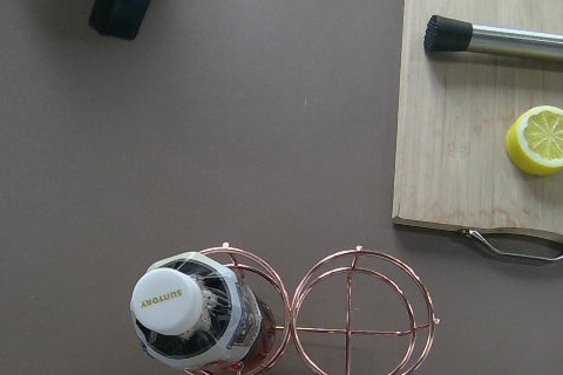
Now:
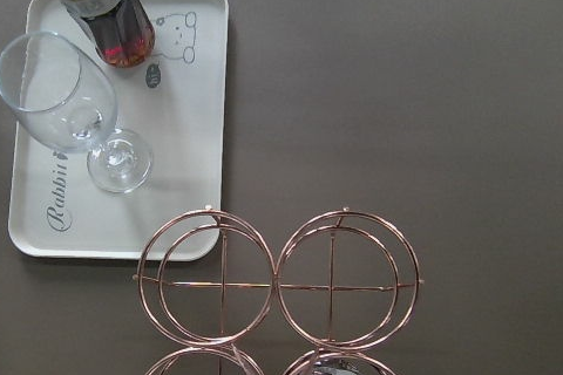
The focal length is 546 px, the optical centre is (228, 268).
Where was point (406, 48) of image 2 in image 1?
hidden
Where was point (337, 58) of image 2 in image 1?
[99, 291]
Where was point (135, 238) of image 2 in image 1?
out of view
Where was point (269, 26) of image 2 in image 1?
[24, 247]
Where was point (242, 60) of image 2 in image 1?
out of view
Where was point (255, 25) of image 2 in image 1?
[7, 245]
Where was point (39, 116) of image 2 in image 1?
out of view
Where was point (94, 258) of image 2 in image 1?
out of view
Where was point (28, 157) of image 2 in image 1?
out of view
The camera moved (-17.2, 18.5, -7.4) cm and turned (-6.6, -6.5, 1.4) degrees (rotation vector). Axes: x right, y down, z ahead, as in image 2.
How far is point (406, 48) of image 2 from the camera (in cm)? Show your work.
Same point in image 1: hidden, so can't triangulate
Depth by eye ≈ 56.3 cm
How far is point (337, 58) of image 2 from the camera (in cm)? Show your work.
Same point in image 1: (99, 291)
Lens distortion: small
Without the rotation = (99, 291) rotated by (6.6, 6.5, -1.4) degrees = (163, 230)
Parallax in x = 163 − 337 = -174 px
Pixels from centre = 163 − 228 = -65 px
Depth = (focal length × move right − pixels from centre × move ahead) ÷ parallax = (546 × (-17.2) − (-65) × (-7.4)) ÷ (-174) = (-9391.2 − 481) ÷ (-174) = -9872.2 ÷ (-174) = 56.7 cm
